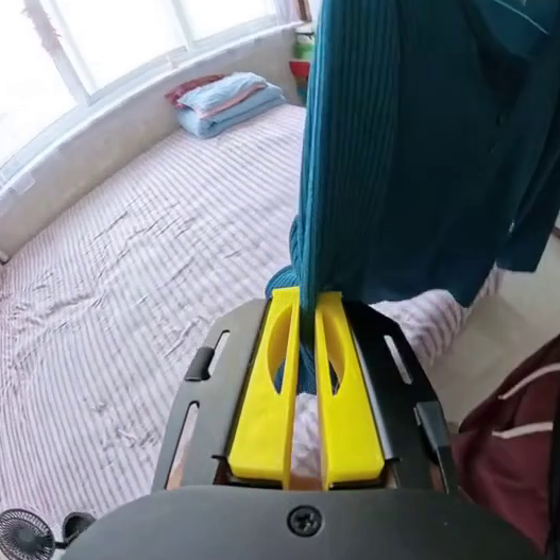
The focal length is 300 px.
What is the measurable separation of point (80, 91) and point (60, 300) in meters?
1.640

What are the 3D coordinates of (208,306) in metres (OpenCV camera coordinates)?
(-0.272, 0.099, 1.124)

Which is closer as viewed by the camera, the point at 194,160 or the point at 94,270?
the point at 94,270

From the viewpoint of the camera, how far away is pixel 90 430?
910mm

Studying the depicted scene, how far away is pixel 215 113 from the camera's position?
1.822m

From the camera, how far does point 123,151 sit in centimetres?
203.5

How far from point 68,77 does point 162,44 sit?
81.9 cm

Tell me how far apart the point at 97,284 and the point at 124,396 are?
652mm

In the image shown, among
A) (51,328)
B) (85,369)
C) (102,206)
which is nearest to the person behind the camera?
(85,369)

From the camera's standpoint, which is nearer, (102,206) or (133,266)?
(133,266)

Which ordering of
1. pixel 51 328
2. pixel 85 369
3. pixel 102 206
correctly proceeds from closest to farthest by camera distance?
1. pixel 85 369
2. pixel 51 328
3. pixel 102 206

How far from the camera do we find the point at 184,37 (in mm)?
1975

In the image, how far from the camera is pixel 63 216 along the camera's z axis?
187.5 cm

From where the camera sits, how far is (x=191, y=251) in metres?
1.310

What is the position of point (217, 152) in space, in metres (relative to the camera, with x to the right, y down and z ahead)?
(-0.397, -0.797, 1.767)

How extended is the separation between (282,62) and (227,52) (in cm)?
59.8

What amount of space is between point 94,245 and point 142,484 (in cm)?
129.9

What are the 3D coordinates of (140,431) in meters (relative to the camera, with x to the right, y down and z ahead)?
(-0.482, 0.511, 0.884)

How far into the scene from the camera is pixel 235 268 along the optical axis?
3.922 feet

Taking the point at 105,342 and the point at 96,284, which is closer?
the point at 105,342

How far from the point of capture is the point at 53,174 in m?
1.764

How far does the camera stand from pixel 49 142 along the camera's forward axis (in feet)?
5.724

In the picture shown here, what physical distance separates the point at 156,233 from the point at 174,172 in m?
0.529
